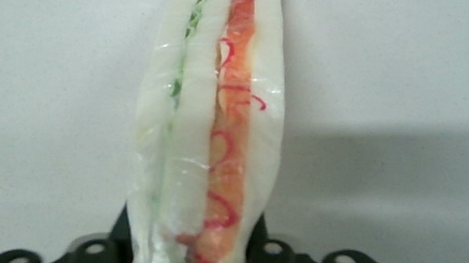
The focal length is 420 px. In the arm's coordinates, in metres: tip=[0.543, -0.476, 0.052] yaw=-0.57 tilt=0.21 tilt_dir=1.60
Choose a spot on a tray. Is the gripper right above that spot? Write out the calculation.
Tray: at (418, 33)
Going straight down, the gripper lands at: (197, 214)
Offset right in the picture ~ 0.100 m
Offset up in the picture ~ 0.074 m
Picture right, in the arm's axes = (cos(yaw), sin(yaw)) = (cos(-0.57), sin(-0.57)) = (0.842, -0.540)
Picture up, in the arm's axes = (-sin(yaw), cos(yaw)) = (0.540, 0.842)
Move = offset right * picture right + offset up * picture up = 0.100 * (0.842, -0.540) + 0.074 * (0.540, 0.842) = (0.124, 0.008) m
Goal = tip + move = (0.543, -0.476) + (0.124, 0.008) = (0.667, -0.468) m
Distance to move = sqrt(0.124**2 + 0.008**2) = 0.124 m
Lined up (within 0.02 m)? 0.124 >= 0.02, so no
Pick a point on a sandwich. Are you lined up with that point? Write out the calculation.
Sandwich: at (215, 129)
Going straight down, the gripper lands at: (197, 214)
Offset right in the picture ~ 0.013 m
Offset up in the picture ~ 0.038 m
Picture right, in the arm's axes = (cos(yaw), sin(yaw)) = (cos(-0.57), sin(-0.57)) = (0.842, -0.540)
Picture up, in the arm's axes = (-sin(yaw), cos(yaw)) = (0.540, 0.842)
Move = offset right * picture right + offset up * picture up = 0.013 * (0.842, -0.540) + 0.038 * (0.540, 0.842) = (0.031, 0.025) m
Goal = tip + move = (0.543, -0.476) + (0.031, 0.025) = (0.574, -0.451) m
Distance to move = sqrt(0.031**2 + 0.025**2) = 0.040 m
Lined up (within 0.02 m)? 0.040 >= 0.02, so no
